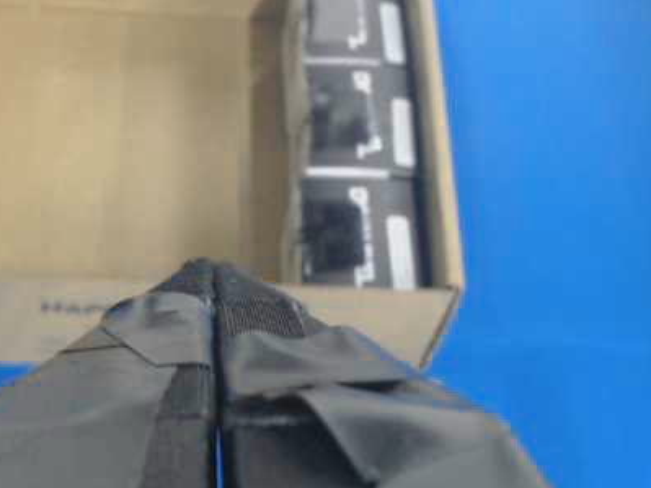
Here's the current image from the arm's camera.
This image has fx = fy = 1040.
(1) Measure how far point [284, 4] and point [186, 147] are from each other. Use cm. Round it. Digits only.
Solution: 11
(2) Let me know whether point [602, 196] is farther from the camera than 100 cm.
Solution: no
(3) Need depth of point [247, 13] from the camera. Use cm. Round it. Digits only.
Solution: 56
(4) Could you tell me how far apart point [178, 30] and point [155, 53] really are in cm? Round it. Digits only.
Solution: 2
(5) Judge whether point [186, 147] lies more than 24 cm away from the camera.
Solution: yes
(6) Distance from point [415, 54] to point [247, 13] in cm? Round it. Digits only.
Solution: 12
